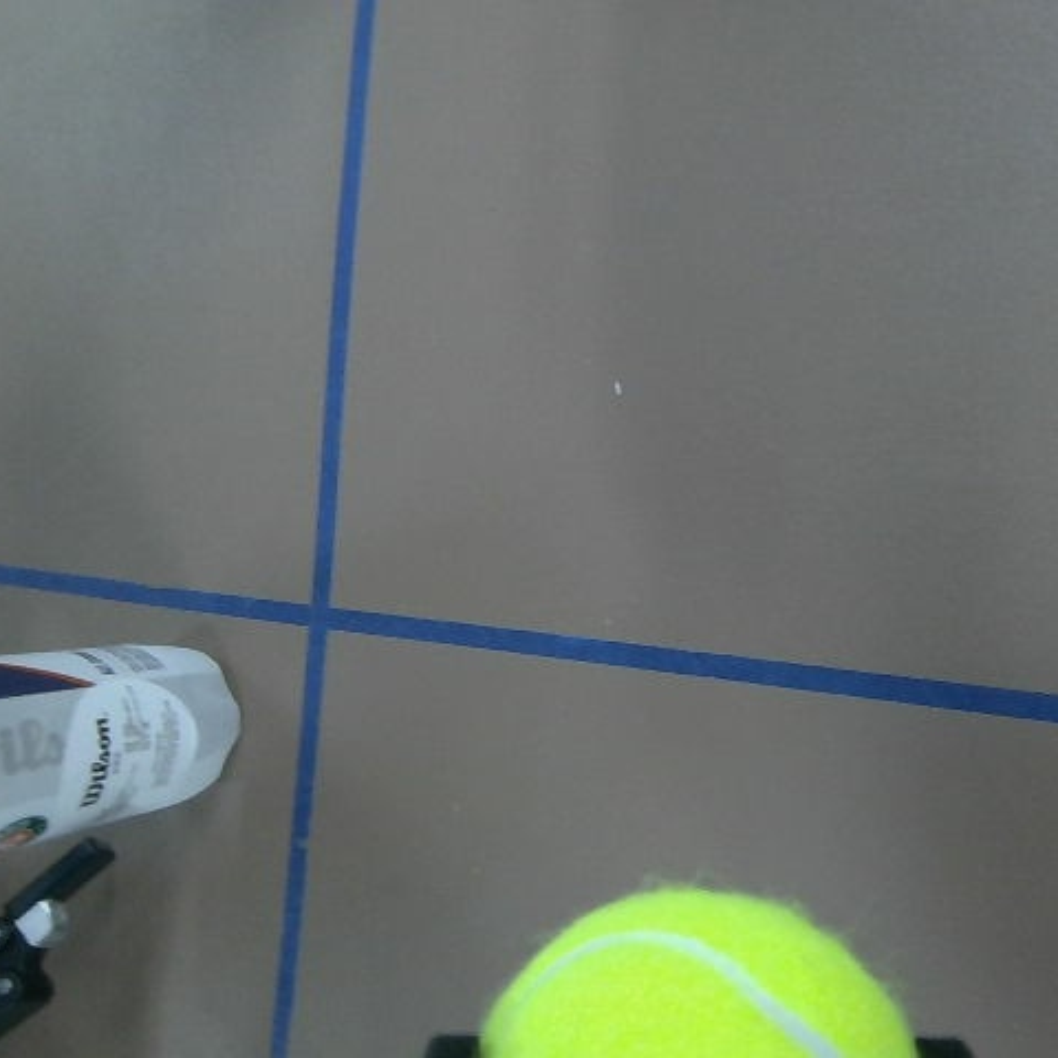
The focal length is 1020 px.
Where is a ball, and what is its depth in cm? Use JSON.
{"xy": [668, 970], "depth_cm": 13.4}
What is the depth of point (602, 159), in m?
0.44
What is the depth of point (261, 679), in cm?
50.3
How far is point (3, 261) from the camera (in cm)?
58.5
